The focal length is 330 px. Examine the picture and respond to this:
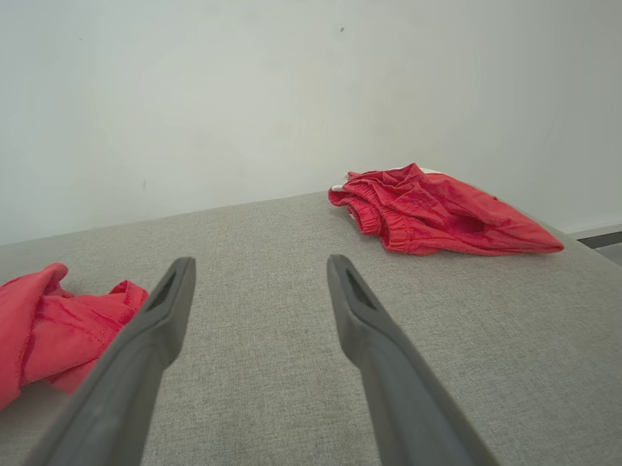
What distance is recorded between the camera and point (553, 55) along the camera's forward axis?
63.0 centimetres

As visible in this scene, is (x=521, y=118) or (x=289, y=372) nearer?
(x=289, y=372)

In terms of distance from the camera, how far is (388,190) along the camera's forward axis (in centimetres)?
32.5

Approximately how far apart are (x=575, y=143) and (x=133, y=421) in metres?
0.897

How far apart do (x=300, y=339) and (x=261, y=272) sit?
0.082 metres

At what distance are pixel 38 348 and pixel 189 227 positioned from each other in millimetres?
218

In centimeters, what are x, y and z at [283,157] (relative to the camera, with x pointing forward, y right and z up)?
(60.7, -5.1, 13.7)

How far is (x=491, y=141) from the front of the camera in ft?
2.234

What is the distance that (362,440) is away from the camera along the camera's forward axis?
0.176m

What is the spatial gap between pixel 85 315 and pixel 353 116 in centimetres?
52.4

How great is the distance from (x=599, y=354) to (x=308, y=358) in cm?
17.9

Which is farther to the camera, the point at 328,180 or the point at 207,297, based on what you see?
the point at 328,180

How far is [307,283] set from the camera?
27.8cm

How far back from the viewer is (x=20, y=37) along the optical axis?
0.435 metres

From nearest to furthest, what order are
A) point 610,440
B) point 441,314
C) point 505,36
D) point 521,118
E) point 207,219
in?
point 610,440 < point 441,314 < point 207,219 < point 505,36 < point 521,118

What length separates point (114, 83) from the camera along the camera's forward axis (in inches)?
19.39

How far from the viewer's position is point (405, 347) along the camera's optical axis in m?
0.080

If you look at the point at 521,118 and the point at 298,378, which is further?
the point at 521,118

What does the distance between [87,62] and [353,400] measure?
58.5 centimetres

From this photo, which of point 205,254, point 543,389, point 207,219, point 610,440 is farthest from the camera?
point 207,219

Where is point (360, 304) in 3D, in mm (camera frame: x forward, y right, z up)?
(93, 13, -20)

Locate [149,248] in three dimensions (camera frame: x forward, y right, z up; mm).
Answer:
(342, -173, -17)

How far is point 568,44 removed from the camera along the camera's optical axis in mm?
627
